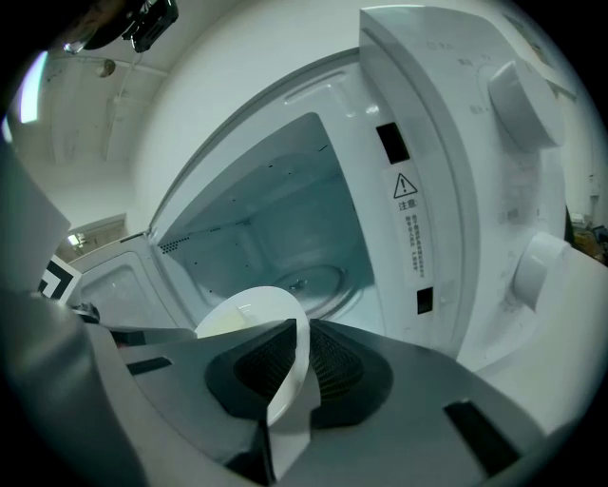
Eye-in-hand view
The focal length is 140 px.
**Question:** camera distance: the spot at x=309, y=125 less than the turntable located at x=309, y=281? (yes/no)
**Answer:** yes

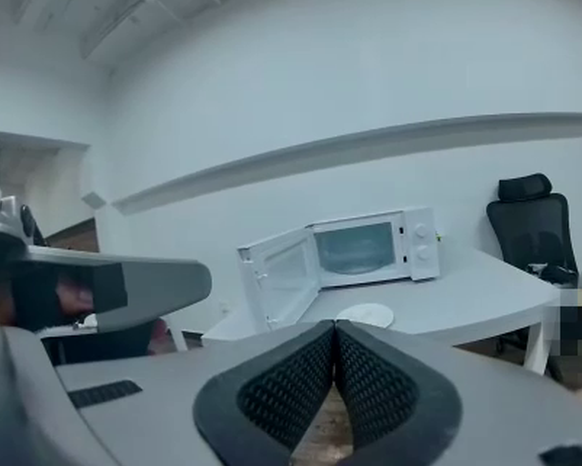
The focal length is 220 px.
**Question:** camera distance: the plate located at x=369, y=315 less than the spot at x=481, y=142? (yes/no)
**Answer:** yes

